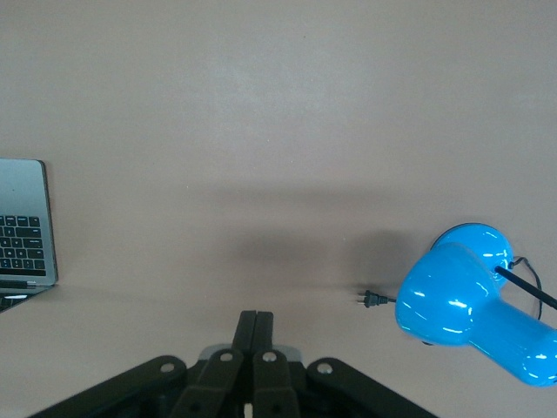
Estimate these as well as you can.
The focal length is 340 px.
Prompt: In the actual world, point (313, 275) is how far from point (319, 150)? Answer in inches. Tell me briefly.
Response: Straight line: 8.3 in.

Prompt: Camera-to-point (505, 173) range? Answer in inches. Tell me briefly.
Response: It's 21.1 in away.

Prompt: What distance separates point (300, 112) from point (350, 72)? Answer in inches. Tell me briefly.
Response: About 3.7 in, straight-line.

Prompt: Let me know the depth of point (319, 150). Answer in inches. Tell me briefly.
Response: Depth: 20.8 in.

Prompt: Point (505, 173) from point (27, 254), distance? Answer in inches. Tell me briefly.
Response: Just about 31.3 in.

